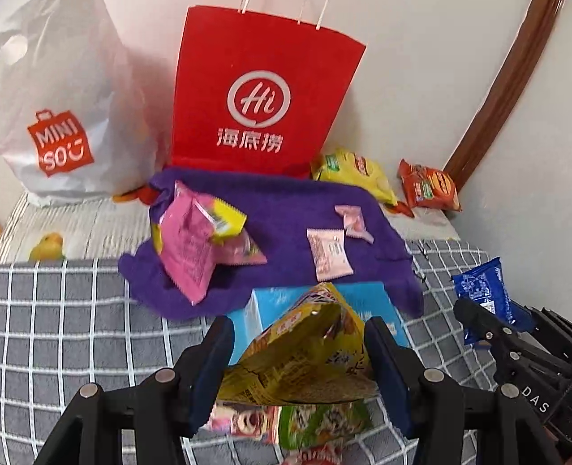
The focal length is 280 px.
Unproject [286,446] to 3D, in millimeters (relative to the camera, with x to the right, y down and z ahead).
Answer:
(-2, 179, 181)

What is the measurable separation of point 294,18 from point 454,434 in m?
0.507

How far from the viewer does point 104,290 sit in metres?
0.254

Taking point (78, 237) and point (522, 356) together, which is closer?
point (522, 356)

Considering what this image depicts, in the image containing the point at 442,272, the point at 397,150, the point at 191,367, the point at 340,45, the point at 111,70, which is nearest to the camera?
the point at 191,367

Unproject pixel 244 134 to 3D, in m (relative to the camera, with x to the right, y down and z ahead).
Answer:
(-0.060, -0.142, 0.376)

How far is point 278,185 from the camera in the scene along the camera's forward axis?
43.4 cm

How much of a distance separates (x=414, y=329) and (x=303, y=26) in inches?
16.72

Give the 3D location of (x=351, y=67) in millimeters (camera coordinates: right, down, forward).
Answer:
(84, -222, 312)

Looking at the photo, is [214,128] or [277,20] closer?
[277,20]

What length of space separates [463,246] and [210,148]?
21.14 inches

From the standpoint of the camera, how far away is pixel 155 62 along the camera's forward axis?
34.5 cm

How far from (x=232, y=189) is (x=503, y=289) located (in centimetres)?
37.1

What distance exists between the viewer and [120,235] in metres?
0.317

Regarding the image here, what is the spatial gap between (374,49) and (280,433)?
59.2cm

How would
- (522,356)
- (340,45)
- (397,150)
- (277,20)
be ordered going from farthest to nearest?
1. (397,150)
2. (340,45)
3. (277,20)
4. (522,356)

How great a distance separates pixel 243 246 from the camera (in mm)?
319

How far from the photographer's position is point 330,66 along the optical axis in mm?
311

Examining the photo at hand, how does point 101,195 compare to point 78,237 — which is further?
point 101,195

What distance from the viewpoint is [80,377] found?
0.186 m

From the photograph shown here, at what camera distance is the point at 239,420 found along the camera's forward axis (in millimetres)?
193

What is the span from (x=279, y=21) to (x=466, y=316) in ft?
1.164

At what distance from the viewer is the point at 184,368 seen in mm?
73
